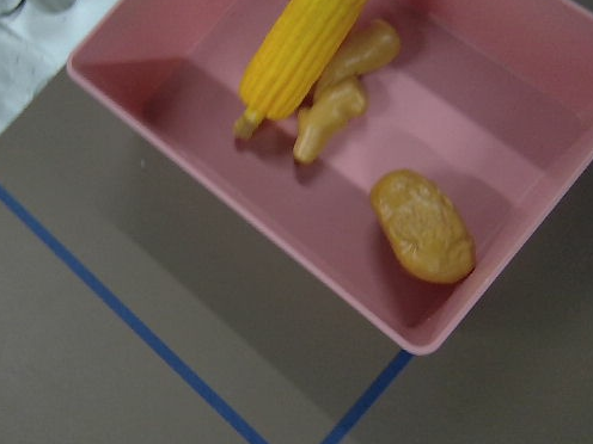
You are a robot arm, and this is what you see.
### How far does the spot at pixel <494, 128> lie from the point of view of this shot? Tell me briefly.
Maybe 43.9 cm.

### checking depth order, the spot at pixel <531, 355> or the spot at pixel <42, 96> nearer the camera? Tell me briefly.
Should be the spot at pixel <531, 355>.

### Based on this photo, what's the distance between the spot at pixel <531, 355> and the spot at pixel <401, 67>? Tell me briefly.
Around 24.6 cm, point to point.

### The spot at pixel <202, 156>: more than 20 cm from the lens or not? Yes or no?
yes

